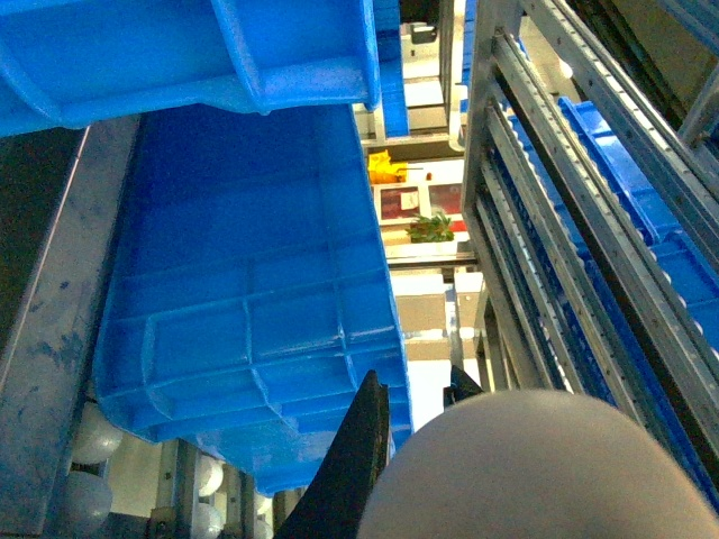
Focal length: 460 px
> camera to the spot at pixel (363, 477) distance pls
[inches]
Roughly 2.9 inches.
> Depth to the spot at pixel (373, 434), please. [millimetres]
Maybe 82 millimetres.
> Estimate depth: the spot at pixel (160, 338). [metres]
Looks like 0.244 metres.
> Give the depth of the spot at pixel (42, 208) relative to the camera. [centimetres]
The depth is 20.3 centimetres.
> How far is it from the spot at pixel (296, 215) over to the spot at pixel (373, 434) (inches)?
roughly 8.2 inches
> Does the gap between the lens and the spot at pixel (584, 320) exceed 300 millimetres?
Yes.
